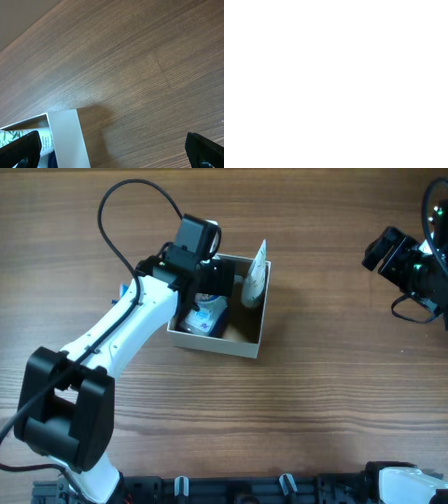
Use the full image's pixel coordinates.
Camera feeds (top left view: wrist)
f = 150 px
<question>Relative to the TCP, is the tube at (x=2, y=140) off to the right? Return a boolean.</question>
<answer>false</answer>
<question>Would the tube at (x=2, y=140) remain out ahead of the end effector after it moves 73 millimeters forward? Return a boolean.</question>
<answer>true</answer>
